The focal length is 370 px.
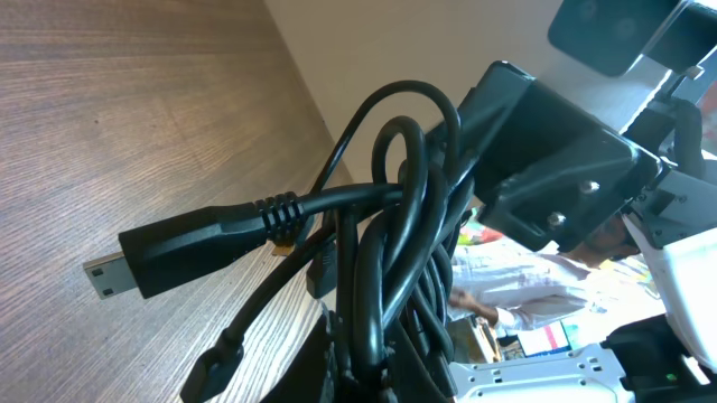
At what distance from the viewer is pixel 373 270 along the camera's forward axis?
0.280ft

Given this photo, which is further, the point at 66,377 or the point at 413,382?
the point at 66,377

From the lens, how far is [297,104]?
749 mm

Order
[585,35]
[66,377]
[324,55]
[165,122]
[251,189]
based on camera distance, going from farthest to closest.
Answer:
1. [324,55]
2. [251,189]
3. [165,122]
4. [66,377]
5. [585,35]

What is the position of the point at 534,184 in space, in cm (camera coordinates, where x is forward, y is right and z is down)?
(14.8, 7.2, -0.8)

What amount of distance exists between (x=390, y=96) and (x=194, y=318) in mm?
627

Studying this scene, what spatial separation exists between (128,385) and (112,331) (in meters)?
0.042

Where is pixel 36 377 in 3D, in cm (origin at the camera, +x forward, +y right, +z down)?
(22.4, -20.1, 10.9)

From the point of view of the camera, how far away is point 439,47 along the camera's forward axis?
754 millimetres

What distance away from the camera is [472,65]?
2.493ft

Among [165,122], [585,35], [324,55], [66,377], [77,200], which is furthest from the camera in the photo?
[324,55]

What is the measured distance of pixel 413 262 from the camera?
0.302 feet

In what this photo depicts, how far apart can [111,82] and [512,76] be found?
36.1cm

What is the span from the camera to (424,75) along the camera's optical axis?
0.783 meters

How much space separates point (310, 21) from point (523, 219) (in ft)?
2.448

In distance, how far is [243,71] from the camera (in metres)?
0.589

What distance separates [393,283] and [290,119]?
650 millimetres

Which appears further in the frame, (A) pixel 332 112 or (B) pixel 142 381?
(A) pixel 332 112

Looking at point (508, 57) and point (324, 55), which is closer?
point (508, 57)

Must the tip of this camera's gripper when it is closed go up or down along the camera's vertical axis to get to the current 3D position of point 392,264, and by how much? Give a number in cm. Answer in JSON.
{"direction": "up", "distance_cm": 1.8}

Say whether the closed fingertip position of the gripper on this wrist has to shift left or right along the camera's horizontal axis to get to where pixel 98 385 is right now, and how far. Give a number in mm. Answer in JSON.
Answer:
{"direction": "left", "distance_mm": 183}

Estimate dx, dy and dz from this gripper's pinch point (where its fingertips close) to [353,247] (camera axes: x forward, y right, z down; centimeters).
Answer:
(0.1, -0.1, -2.2)

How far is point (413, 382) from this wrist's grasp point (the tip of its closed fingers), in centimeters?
3.7

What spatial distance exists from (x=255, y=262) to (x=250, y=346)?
0.102 m

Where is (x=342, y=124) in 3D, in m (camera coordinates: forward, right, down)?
(0.864, -0.040, -0.185)

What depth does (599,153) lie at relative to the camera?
0.153 metres

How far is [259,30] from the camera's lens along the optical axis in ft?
2.276
